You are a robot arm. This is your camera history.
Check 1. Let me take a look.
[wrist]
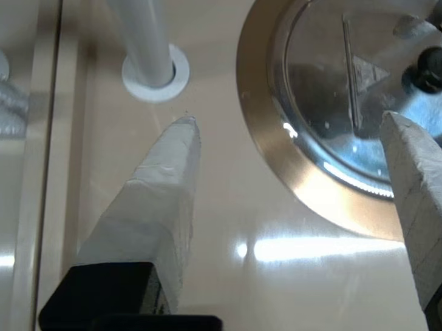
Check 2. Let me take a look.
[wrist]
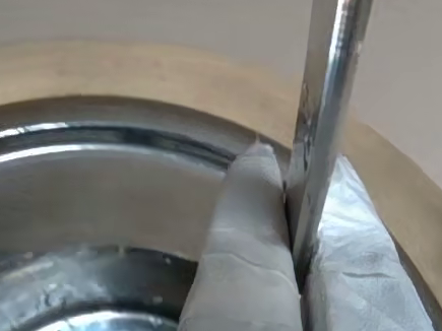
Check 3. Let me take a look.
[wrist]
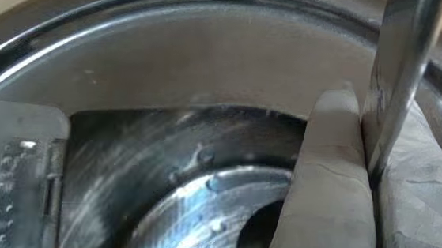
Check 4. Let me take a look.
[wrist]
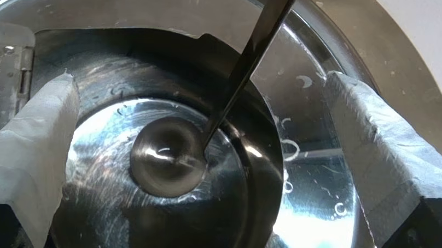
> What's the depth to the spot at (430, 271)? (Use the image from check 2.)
About 9 in.
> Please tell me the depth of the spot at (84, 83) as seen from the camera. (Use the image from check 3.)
About 7 in.
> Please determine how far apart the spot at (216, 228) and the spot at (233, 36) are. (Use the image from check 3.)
About 3 in.
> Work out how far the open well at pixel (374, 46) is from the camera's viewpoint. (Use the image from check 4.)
About 8 in.
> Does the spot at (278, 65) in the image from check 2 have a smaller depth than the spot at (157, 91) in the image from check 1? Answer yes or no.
Yes.
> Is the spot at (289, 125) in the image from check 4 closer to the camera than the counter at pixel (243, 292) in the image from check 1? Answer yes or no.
Yes.
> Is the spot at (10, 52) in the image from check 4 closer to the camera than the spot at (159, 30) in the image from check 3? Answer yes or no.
Yes.
